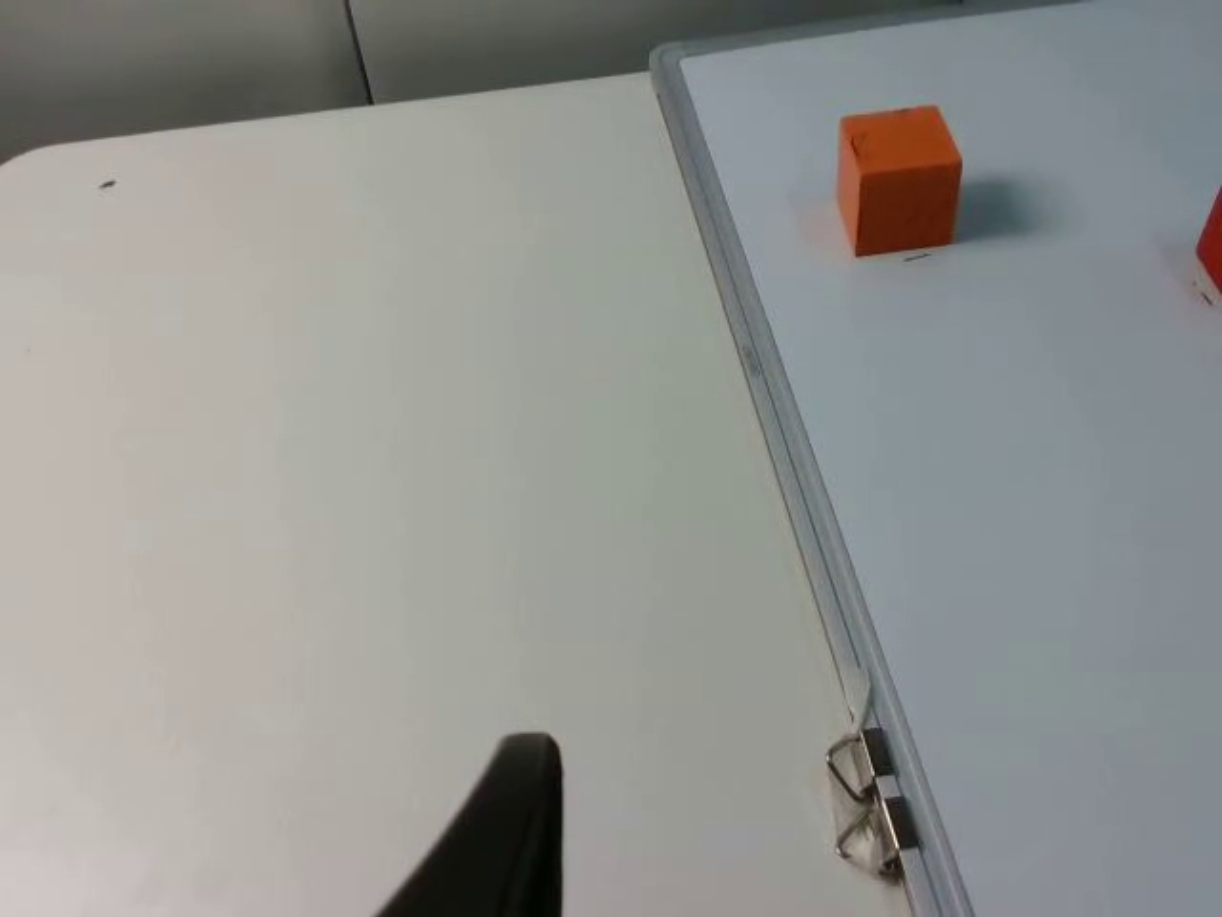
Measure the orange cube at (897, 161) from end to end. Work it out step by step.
True size ≈ 6.7 cm
Opposite edges: (891, 112), (908, 247)
Size in the image = √((908 − 891)² + (247 − 112)²) = 136 px
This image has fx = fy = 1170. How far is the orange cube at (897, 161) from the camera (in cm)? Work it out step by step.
Depth = focal length × true size ÷ size in the image = 1170 × 6.7 ÷ 136 = 57.6 cm
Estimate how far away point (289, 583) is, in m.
0.50
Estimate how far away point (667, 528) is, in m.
0.51
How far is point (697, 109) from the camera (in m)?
0.71
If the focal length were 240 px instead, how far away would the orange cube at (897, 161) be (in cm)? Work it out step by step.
Depth = focal length × true size ÷ size in the image = 240 × 6.7 ÷ 136 = 11.8 cm
